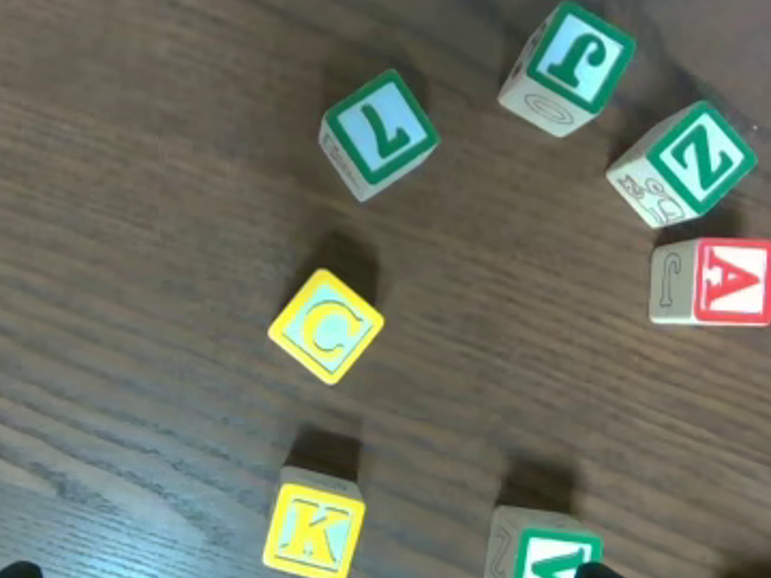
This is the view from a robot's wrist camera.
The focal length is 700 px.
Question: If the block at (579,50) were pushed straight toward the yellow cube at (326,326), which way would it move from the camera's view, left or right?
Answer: Left.

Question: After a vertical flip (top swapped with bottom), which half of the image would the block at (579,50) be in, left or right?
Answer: Right.

